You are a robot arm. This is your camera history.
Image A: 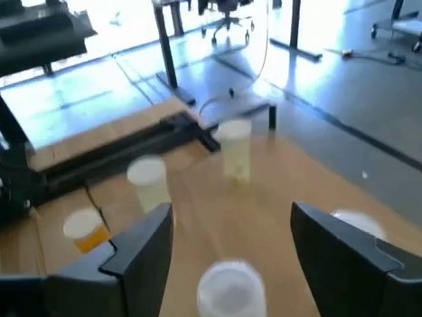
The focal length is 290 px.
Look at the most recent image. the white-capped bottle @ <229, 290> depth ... 13.7 centimetres
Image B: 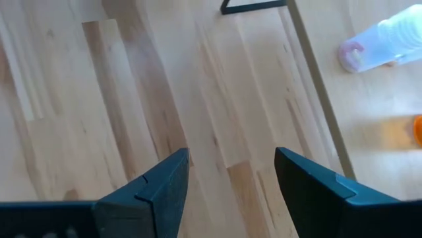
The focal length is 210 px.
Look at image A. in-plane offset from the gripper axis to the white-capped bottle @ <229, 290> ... 0.1 centimetres left and 4.8 centimetres down
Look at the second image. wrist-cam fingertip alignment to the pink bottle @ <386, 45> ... 12.6 centimetres right and 5.1 centimetres up
